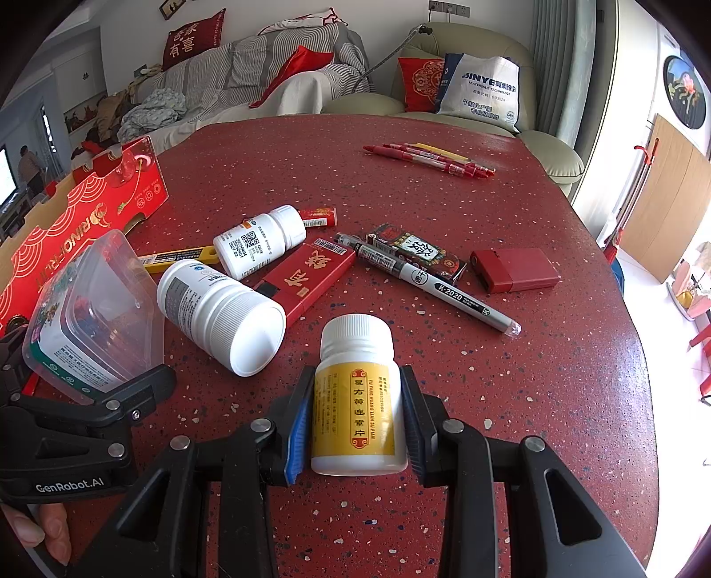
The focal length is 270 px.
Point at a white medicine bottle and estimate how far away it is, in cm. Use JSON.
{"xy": [356, 422], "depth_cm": 8.4}
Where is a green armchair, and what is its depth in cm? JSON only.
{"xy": [559, 159], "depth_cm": 62.2}
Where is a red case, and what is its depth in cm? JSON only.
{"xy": [507, 270], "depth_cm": 16.3}
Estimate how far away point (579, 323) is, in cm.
14.7
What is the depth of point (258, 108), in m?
0.890
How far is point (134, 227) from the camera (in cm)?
22.9
